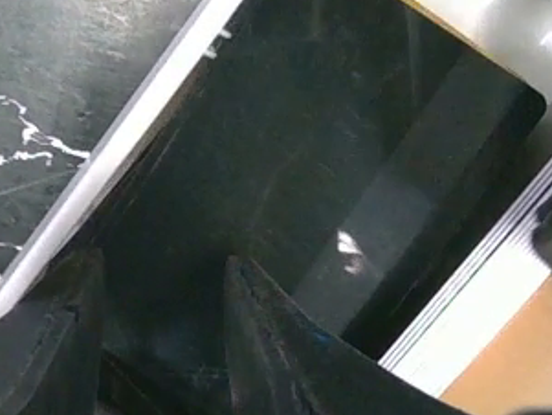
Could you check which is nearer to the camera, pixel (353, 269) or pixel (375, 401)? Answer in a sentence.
Pixel (375, 401) is in front.

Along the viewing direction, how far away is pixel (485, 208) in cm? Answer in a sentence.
Pixel (485, 208) sits about 15.3 cm away.

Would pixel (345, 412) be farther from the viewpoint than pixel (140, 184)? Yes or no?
no

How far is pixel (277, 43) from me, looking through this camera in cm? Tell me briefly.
Looks like 14.6 cm.

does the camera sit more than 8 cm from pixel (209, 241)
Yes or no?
yes

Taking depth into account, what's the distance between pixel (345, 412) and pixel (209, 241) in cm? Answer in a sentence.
It comes to 8.2 cm.

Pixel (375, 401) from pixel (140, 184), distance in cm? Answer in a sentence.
It's about 8.5 cm.

